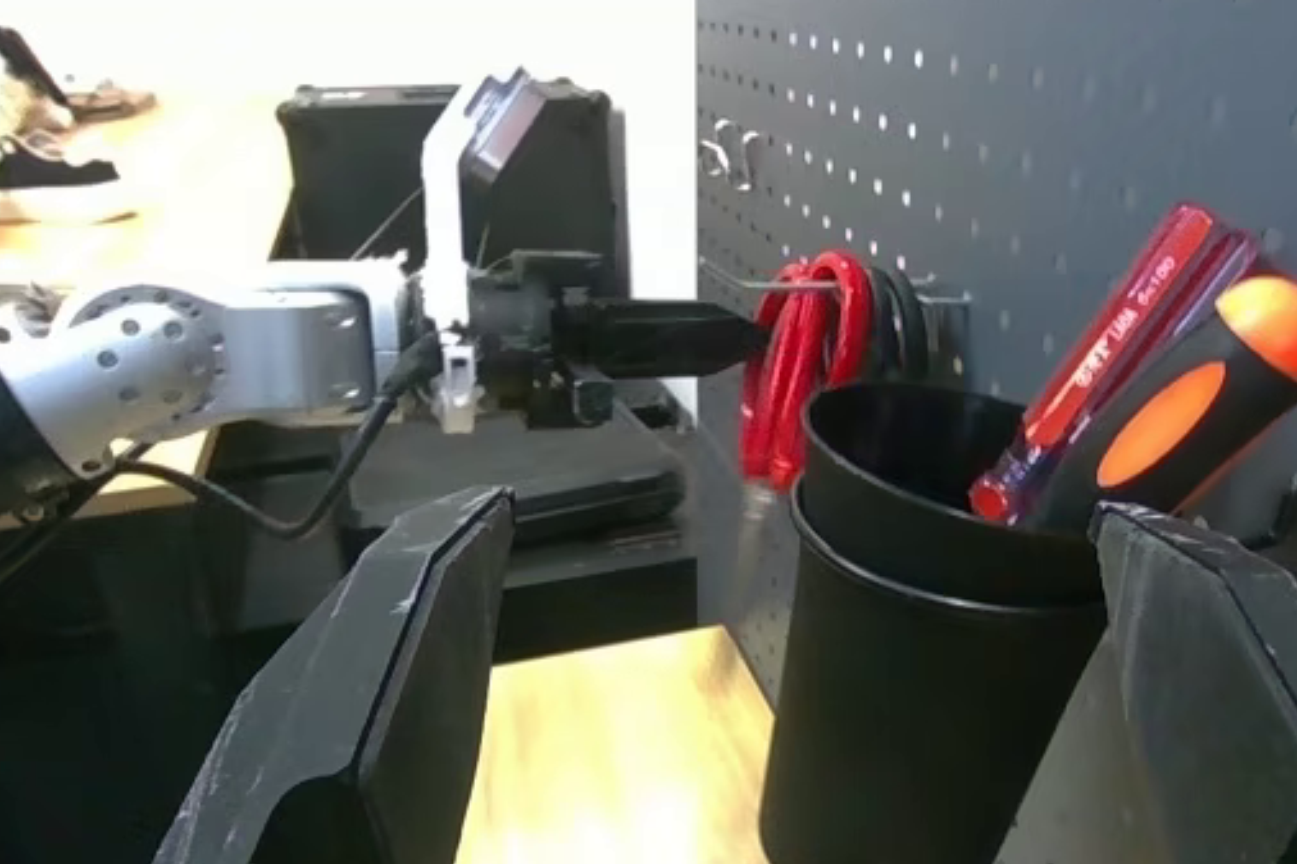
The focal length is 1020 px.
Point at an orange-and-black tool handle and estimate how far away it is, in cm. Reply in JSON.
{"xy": [1208, 396], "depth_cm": 17.6}
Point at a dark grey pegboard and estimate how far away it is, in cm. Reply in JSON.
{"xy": [985, 108], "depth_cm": 31.9}
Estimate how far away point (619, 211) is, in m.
1.43
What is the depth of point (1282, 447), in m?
0.23
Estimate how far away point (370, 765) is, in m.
0.08
